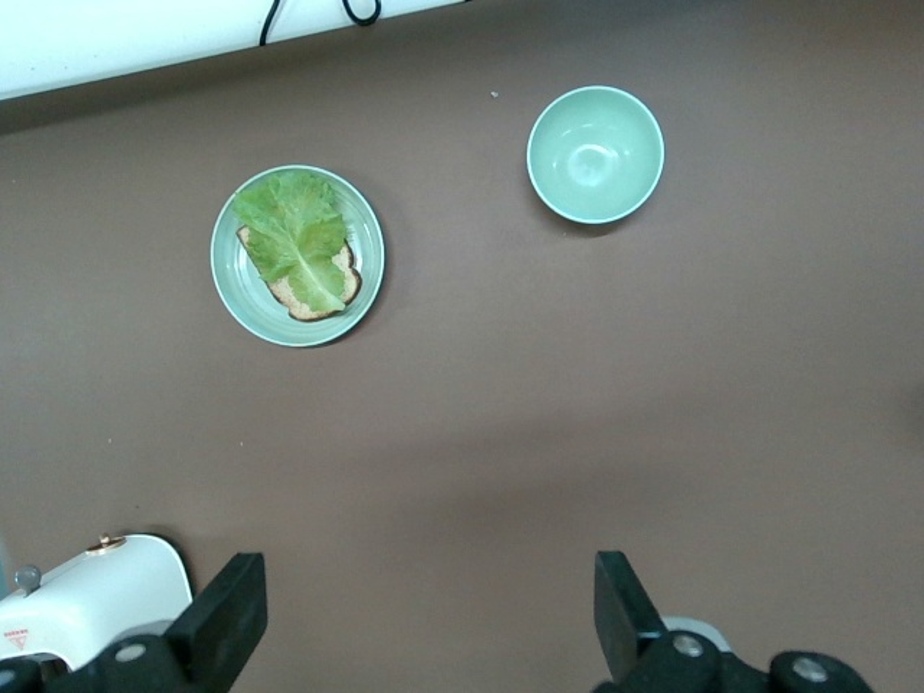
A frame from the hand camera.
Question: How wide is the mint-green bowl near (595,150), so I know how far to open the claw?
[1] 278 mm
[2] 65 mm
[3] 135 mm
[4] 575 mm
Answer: [3] 135 mm

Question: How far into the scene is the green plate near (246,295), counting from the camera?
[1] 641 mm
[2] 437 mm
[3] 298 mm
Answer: [1] 641 mm

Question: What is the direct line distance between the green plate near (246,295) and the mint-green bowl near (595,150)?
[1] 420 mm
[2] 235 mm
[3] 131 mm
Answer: [1] 420 mm

